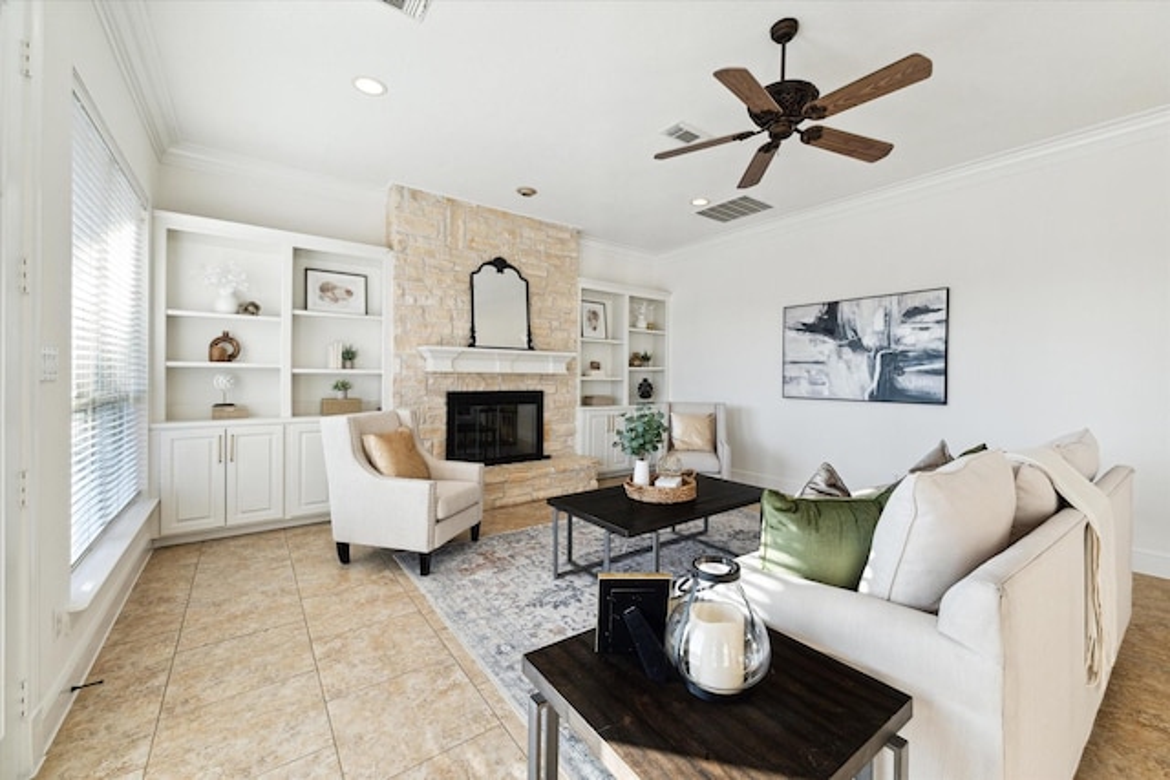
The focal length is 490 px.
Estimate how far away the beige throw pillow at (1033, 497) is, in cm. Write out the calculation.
Endpoints: (1021, 463), (1017, 540)
Actual size: about 22.9 cm
Apparent size = sqrt((1021 - 1017)^2 + (540 - 463)^2) = 77 px
Depth = focal length * actual size / apparent size = 490 * 22.9 / 77 = 145.7 cm
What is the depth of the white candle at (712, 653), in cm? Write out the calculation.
Endpoints: (716, 601), (716, 693)
Actual size: about 18.9 cm
Apparent size = 693 - 601 = 92 px
Depth = focal length * actual size / apparent size = 490 * 18.9 / 92 = 100.7 cm
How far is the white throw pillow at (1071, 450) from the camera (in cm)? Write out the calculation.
Endpoints: (1052, 440), (1096, 477)
Actual size: about 22.9 cm
Apparent size = sqrt((1096 - 1052)^2 + (477 - 440)^2) = 57 px
Depth = focal length * actual size / apparent size = 490 * 22.9 / 57 = 196.9 cm
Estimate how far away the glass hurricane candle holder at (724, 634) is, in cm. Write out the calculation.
Endpoints: (712, 555), (712, 697)
Actual size: about 29.8 cm
Apparent size = 697 - 555 = 142 px
Depth = focal length * actual size / apparent size = 490 * 29.8 / 142 = 102.8 cm
